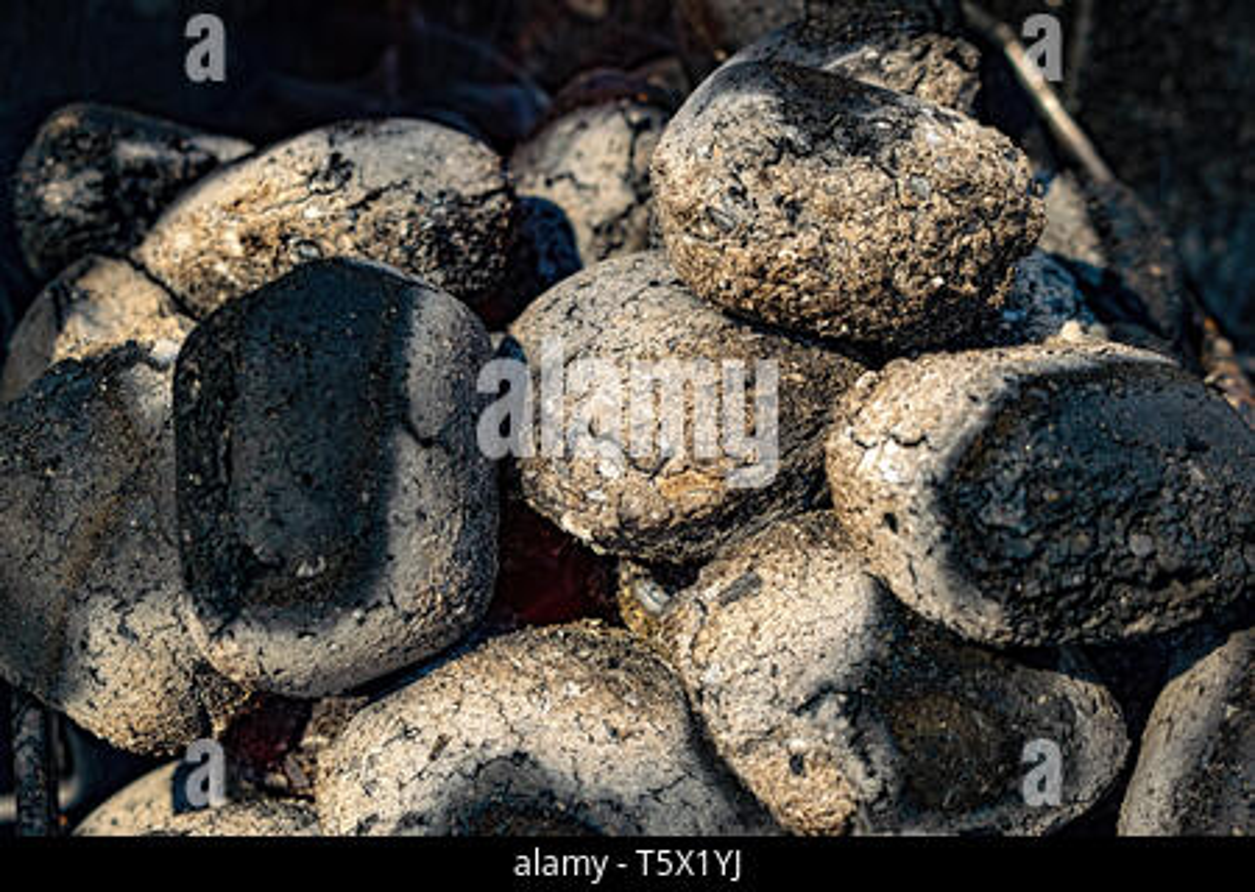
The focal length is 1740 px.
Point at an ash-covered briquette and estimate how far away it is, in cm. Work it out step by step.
Position in the image: (877, 698)
Edge pixels: (665, 614), (1094, 798)
Span in pixels = √((1094 − 665)² + (798 − 614)²) = 467 px
True span ≈ 5.8 cm
Depth = focal length × true span / span in pixels = 1740 × 5.8 / 467 = 21.6 cm
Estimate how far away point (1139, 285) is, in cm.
28.4
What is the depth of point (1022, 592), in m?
0.21
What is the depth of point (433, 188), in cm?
24.4
